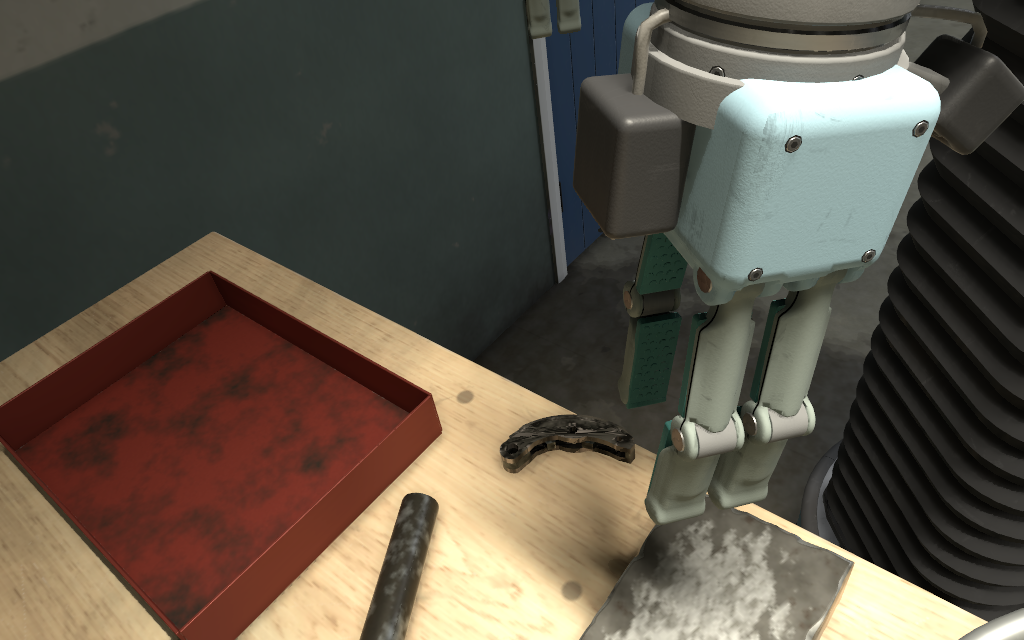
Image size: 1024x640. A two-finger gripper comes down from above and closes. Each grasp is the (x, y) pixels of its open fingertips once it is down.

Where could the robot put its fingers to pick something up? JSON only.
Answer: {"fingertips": [[564, 411], [568, 465]]}

